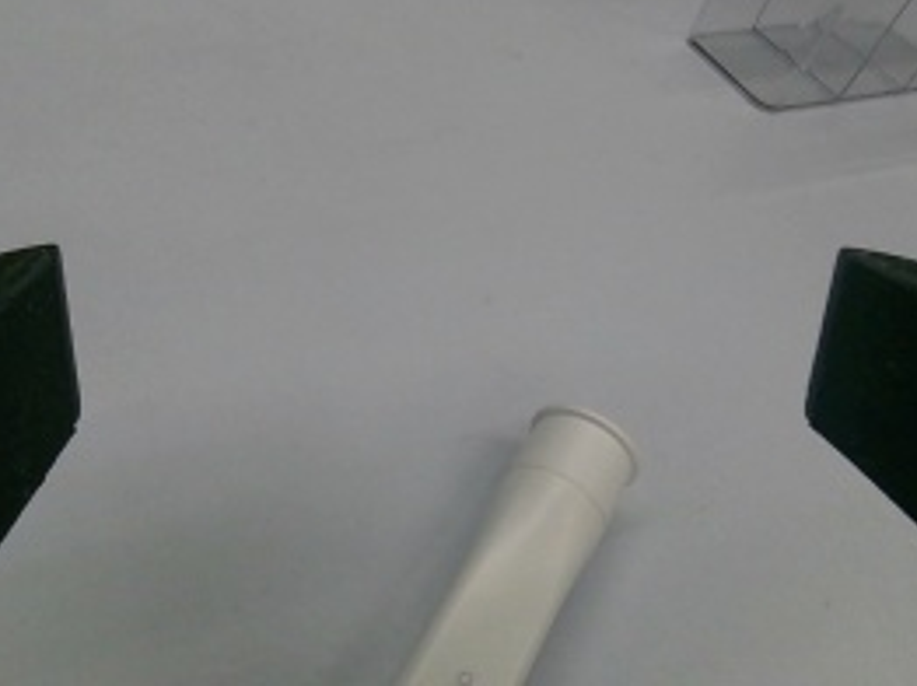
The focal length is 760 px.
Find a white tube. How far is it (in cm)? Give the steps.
Pixel: (526, 544)
Opposite edges: (479, 539), (572, 587)
Size in the image = sqrt((572 - 479)**2 + (587 - 539)**2) = 105 px
True size ~ 2.1 cm
Depth = focal length * true size / size in the image = 760 * 2.1 / 105 = 15.2 cm
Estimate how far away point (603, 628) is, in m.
0.167
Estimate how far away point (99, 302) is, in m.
0.207
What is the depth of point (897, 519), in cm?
19.5
